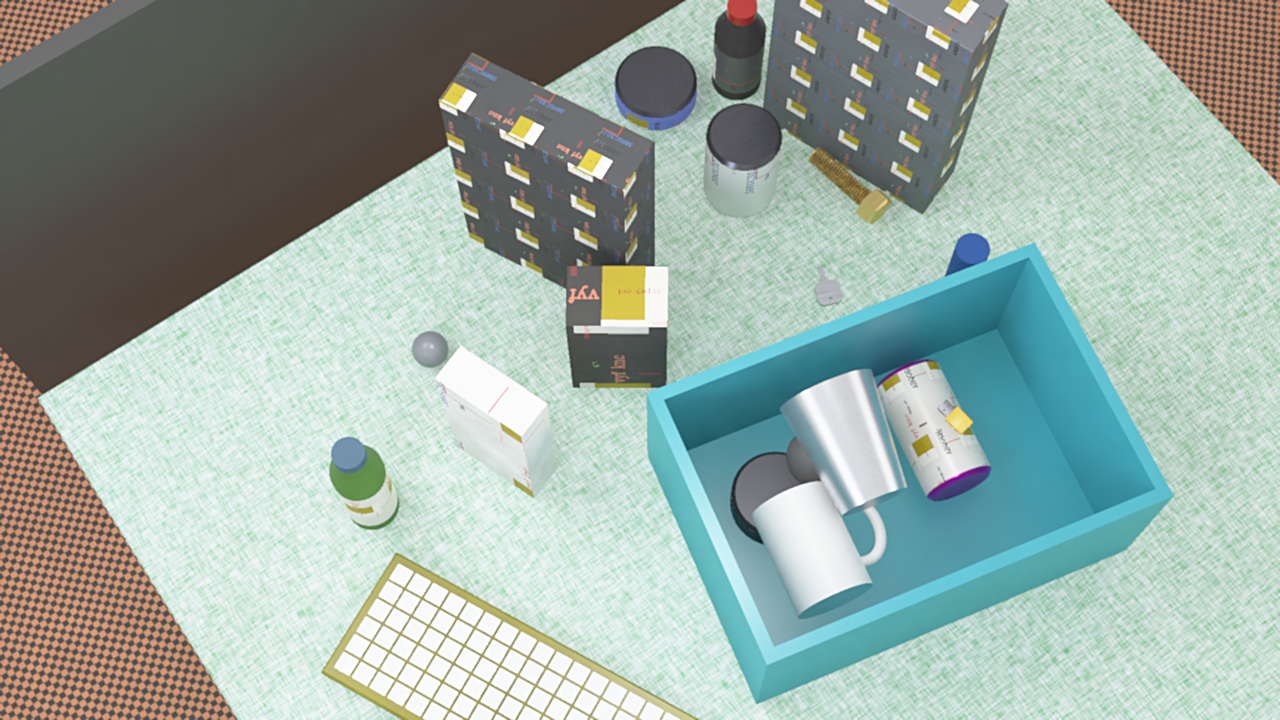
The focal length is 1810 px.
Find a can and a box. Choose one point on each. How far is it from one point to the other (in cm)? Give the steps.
Can: pixel (929, 433), depth: about 167.4 cm
Box: pixel (617, 326), depth: about 162.0 cm
Offset across the image: about 30.5 cm
Depth offset = 167.4 - 162.0 = 5.4 cm
Straight-line distance = sqrt(offset across the image^2 + depth offset^2) = sqrt(30.5^2 + 5.4^2) = 31.0 cm
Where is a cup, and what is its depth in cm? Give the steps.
Position in the image: (847, 440)
Edges: (822, 382), (872, 506)
Span in pixels = sqrt((872 - 822)^2 + (506 - 382)^2) = 134 px
Real span: about 11.6 cm
Distance from the camera = focal length * real span / span in pixels = 1810 * 11.6 / 134 = 156.7 cm
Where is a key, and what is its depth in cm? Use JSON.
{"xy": [827, 290], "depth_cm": 179.8}
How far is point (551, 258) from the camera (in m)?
1.751
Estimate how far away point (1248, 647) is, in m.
1.665
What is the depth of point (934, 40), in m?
1.563
